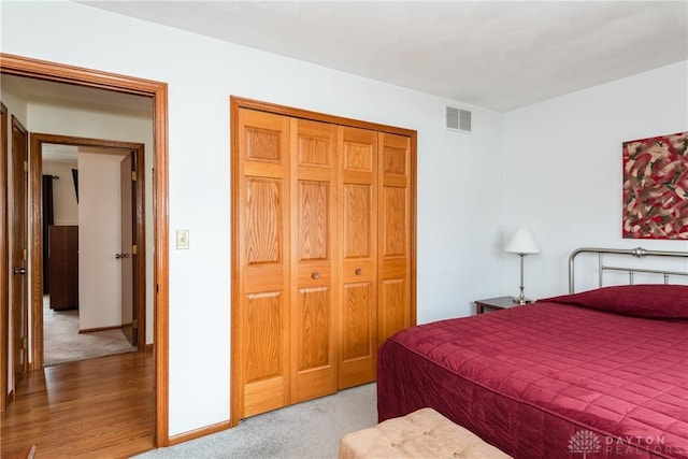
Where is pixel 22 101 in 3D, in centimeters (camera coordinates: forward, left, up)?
(329, 273, 108)

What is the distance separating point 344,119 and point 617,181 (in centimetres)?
226

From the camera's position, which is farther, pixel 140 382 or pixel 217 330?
pixel 140 382

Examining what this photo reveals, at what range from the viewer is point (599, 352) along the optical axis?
179 centimetres

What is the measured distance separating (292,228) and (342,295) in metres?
0.67

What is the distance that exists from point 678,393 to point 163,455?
2438 mm

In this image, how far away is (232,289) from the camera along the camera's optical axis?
251 centimetres

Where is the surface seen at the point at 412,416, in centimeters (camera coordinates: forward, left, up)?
(155, -27, -75)

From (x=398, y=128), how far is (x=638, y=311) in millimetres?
2119

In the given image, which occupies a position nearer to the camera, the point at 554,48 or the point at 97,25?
the point at 97,25

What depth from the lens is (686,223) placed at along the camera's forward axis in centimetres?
275

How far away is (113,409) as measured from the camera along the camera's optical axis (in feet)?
9.07

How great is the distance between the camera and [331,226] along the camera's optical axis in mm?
2938

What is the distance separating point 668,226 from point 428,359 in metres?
2.31

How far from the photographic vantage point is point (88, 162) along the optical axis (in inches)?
182

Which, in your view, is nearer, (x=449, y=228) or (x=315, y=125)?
(x=315, y=125)

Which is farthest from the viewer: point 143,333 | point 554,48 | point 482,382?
point 143,333

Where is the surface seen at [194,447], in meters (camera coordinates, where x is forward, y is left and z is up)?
(2.26, 0.87, -1.27)

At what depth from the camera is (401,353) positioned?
2041 mm

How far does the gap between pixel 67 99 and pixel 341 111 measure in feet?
8.31

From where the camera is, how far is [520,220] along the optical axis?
153 inches

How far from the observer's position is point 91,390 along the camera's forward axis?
121 inches

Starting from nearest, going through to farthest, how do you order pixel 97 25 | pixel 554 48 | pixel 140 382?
pixel 97 25 < pixel 554 48 < pixel 140 382
